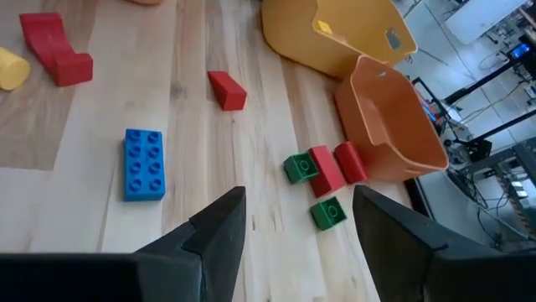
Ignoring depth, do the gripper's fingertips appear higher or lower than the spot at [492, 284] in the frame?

Higher

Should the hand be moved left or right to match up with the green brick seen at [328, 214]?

Right

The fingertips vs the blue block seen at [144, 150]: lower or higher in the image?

Lower

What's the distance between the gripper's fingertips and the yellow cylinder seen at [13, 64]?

26.0 cm

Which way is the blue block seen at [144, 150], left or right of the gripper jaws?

Left

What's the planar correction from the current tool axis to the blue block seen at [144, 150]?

Left 12.9 cm, down 3.0 cm

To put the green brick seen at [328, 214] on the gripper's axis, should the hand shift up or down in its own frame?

Down

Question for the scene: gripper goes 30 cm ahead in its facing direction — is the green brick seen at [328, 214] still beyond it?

No

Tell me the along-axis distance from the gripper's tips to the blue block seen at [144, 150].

13.6 cm

